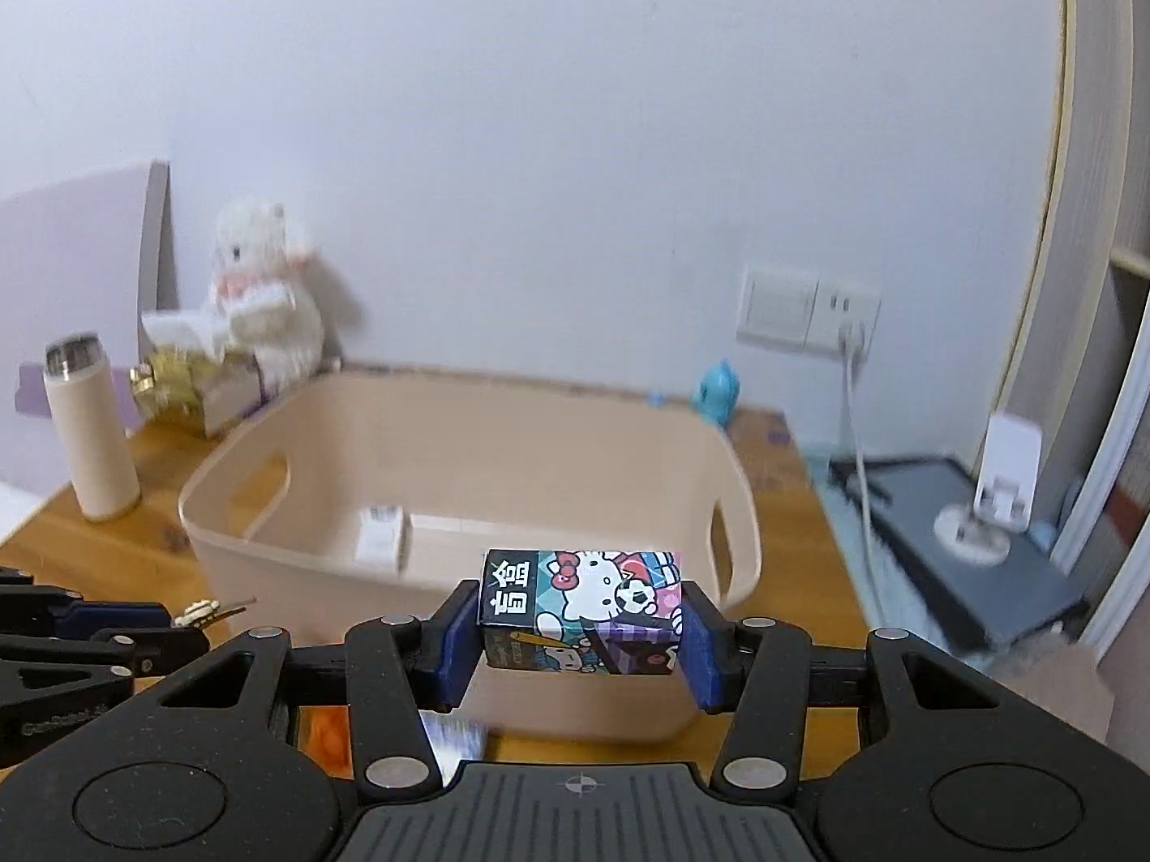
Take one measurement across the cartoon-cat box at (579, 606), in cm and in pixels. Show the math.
Actual span: about 2.8 cm
Edge pixels: (579, 671), (580, 550)
Apparent span = sqrt((580 - 579)^2 + (671 - 550)^2) = 121 px
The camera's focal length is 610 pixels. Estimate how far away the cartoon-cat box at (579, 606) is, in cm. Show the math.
Depth = focal length * actual span / apparent span = 610 * 2.8 / 121 = 14.1 cm
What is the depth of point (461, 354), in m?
0.747
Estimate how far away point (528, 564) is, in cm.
13.9
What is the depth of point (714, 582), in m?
0.353
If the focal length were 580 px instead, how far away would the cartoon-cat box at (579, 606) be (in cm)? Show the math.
Depth = focal length * actual span / apparent span = 580 * 2.8 / 121 = 13.4 cm
